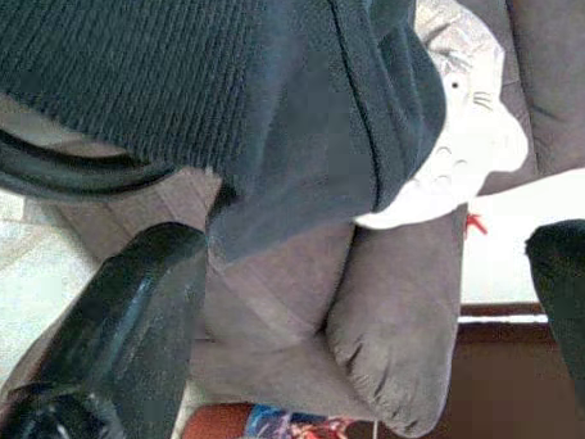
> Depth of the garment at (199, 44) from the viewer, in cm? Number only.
9.0
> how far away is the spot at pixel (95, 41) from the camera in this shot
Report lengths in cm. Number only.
8.3
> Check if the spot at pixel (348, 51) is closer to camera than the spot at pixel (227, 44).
no
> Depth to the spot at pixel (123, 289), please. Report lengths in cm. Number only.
7.1
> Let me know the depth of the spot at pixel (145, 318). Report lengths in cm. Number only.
6.8
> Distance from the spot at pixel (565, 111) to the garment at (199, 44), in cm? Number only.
108.2
